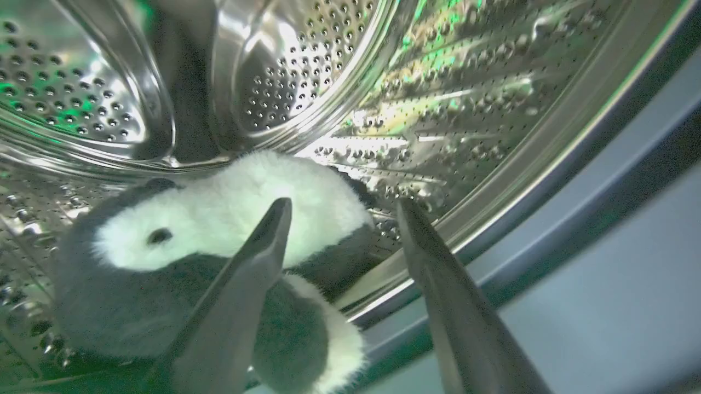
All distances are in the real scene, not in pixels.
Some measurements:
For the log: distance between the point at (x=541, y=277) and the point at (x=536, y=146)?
6.6 centimeters.

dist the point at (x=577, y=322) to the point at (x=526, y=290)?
2.2 centimeters.

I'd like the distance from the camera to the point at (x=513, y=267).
13.1 centimeters.

